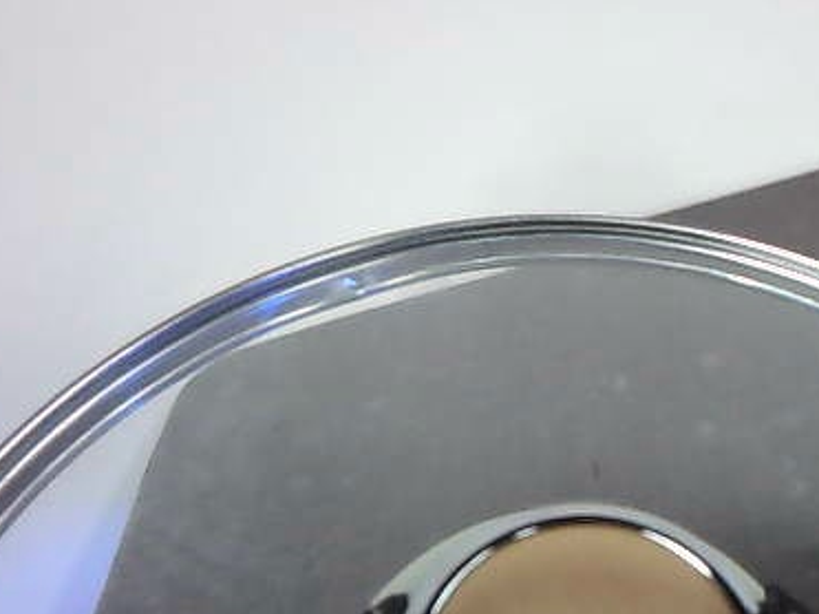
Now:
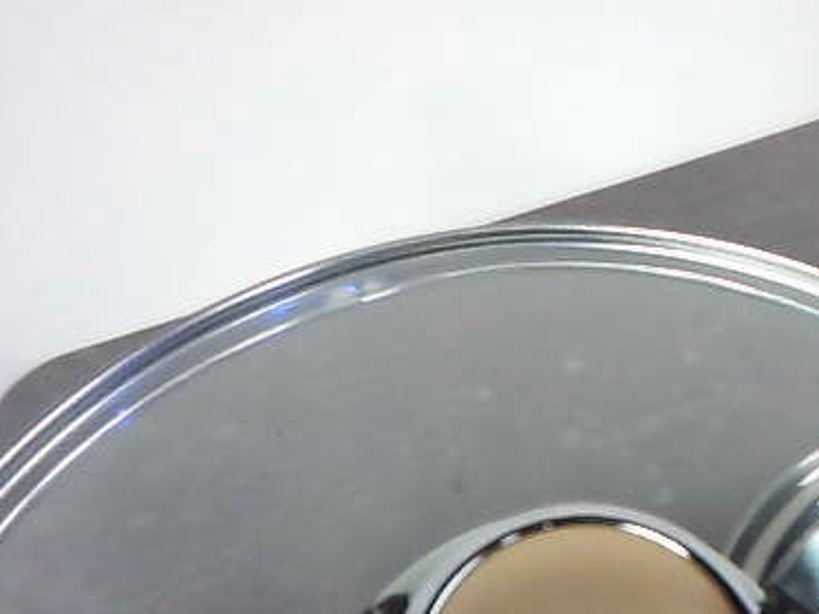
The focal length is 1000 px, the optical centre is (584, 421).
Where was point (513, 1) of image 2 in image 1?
[672, 3]
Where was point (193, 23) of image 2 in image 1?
[372, 19]
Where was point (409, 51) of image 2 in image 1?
[569, 50]
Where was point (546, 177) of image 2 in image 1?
[691, 176]
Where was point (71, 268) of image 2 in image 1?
[245, 246]
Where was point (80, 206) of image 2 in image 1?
[258, 189]
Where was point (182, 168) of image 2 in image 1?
[351, 157]
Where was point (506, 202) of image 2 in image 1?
[650, 199]
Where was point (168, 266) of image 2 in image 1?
hidden
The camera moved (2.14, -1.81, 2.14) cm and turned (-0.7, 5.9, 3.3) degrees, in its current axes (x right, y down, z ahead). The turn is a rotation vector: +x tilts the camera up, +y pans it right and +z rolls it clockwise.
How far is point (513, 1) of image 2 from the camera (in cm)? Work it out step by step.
In image 1: (672, 3)
Lens distortion: small
Without the rotation = (672, 3) rotated by (0.7, -5.9, -3.3) degrees = (544, -12)
Parallax in x = 544 - 513 = 31 px
Pixels from centre = 544 - 584 = -40 px
Depth = (focal length · move right - pixels from centre · move ahead) / parallax = (1000 · 2.14 - (-40) · 2.14) / 31 = (2140 - (-85.6)) / 31 = 2225.6 / 31 = 71.8 cm
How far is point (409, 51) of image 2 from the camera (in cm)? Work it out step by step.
In image 1: (569, 50)
Lens distortion: small
Without the rotation = (569, 50) rotated by (0.7, -5.9, -3.3) degrees = (443, 37)
Parallax in x = 443 - 409 = 34 px
Pixels from centre = 443 - 584 = -141 px
Depth = (focal length · move right - pixels from centre · move ahead) / parallax = (1000 · 2.14 - (-141) · 2.14) / 34 = (2140 - (-301.74)) / 34 = 2441.74 / 34 = 71.8 cm
